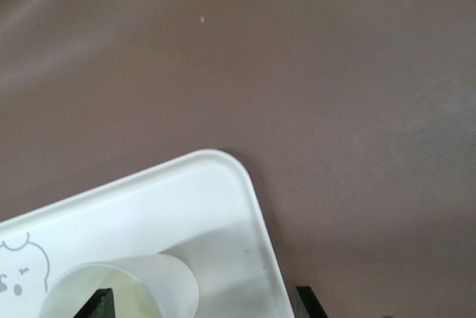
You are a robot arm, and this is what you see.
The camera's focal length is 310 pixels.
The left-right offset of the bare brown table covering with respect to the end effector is 0.09 m right.
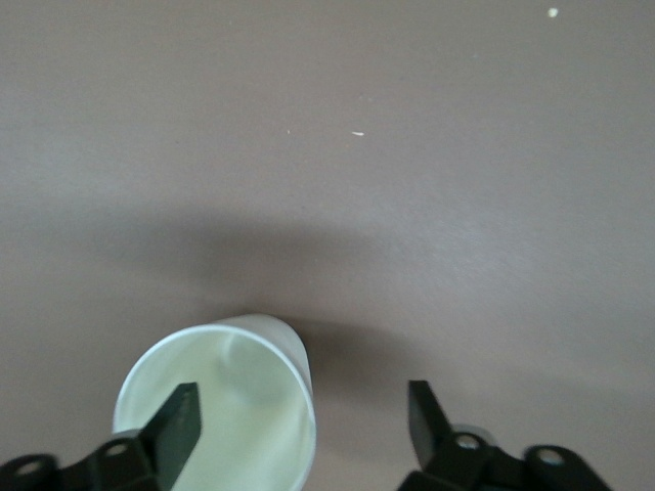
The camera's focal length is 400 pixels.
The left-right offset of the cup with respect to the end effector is 0.04 m left.
